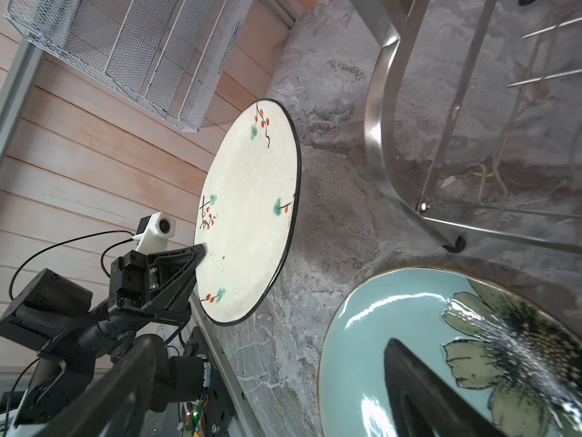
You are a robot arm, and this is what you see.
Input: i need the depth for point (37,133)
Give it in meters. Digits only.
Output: 0.448
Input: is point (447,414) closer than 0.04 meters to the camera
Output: No.
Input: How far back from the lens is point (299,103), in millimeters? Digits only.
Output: 493
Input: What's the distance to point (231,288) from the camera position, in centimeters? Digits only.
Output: 22.1
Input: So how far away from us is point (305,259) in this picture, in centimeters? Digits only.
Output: 34.4
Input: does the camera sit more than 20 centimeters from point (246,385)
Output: Yes.
